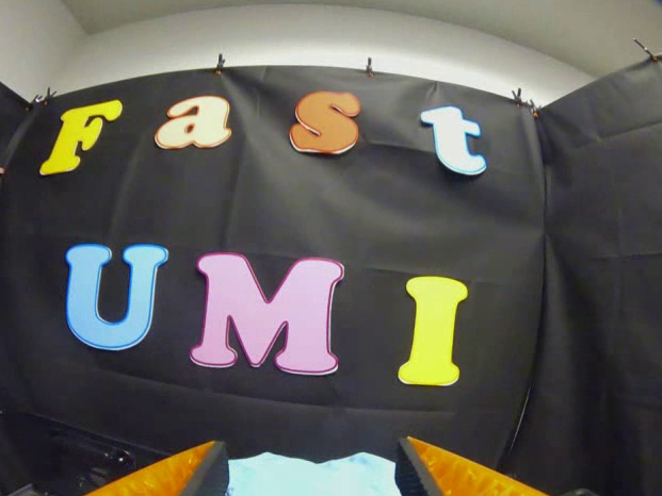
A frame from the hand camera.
Input: How far from the spot at pixel column 218, row 73 is the spot at pixel column 568, row 418?
A. 348.9 cm
B. 762.6 cm
C. 1666.8 cm
D. 159.6 cm
Output: D
Input: Give me the range from the camera to the spot at pixel column 288, row 233.
A. 42.0 cm
B. 88.2 cm
C. 20.0 cm
D. 9.5 cm
Output: B
Input: Which sits further from the lens, the spot at pixel column 529, row 418 or the spot at pixel column 218, row 73?
A. the spot at pixel column 218, row 73
B. the spot at pixel column 529, row 418
Output: A
Input: I'd like to know the distance between the spot at pixel column 571, row 430 and the spot at pixel column 339, row 246.
A. 81.5 cm
B. 44.5 cm
C. 24.2 cm
D. 13.2 cm
Output: A
Input: What's the distance from my viewpoint to the spot at pixel column 568, row 418?
A. 61.8 cm
B. 97.4 cm
C. 153.5 cm
D. 39.2 cm
Output: A
Input: At what distance from the camera does the spot at pixel column 339, row 246 appear?
A. 87.9 cm
B. 49.4 cm
Output: A
Input: What depth does the camera see the spot at pixel column 339, row 394 at?
A. 253.2 cm
B. 76.8 cm
C. 114.3 cm
D. 170.1 cm
Output: B
Input: The spot at pixel column 571, row 430 is how far from the camera?
A. 14.8 cm
B. 58.9 cm
C. 29.5 cm
Output: B
